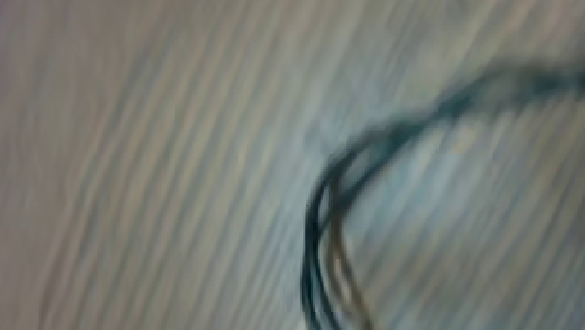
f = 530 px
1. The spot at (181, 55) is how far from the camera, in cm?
24.9 cm.
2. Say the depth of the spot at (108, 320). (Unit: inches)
10.2 in.
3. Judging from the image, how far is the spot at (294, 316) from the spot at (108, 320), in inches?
3.6 in.
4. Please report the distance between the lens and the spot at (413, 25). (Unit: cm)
21.1 cm.
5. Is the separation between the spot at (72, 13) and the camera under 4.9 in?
No.
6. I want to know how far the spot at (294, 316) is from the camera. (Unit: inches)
8.9 in.
